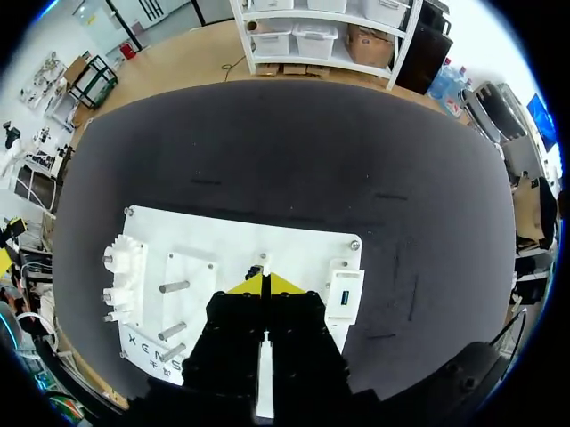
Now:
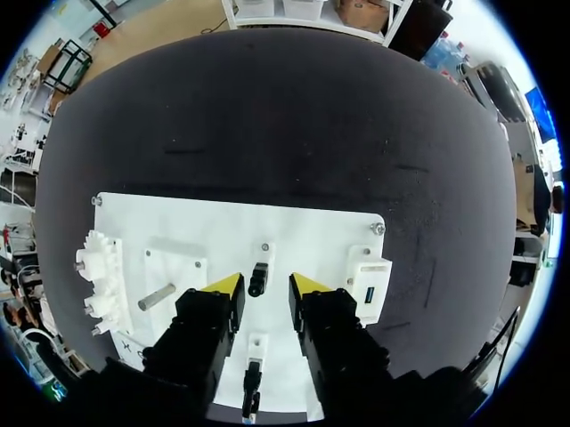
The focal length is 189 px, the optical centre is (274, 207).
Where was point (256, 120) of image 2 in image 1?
[262, 160]
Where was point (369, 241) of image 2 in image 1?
[347, 255]
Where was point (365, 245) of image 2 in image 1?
[343, 259]
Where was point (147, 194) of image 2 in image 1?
[174, 210]
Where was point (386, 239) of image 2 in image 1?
[363, 256]
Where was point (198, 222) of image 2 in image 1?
[214, 235]
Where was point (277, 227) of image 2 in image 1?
[273, 241]
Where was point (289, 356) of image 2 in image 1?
hidden
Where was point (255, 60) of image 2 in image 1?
[264, 108]
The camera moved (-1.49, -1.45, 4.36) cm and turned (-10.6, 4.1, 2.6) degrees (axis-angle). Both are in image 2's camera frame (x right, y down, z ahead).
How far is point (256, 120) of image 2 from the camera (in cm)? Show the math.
Match in image 1: (262, 160)
Lens distortion: too large to triangulate
Depth by eye ≈ 14.7 cm
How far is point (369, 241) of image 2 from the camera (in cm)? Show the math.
Match in image 1: (347, 255)
Lens distortion: too large to triangulate
Depth by eye ≈ 13.1 cm
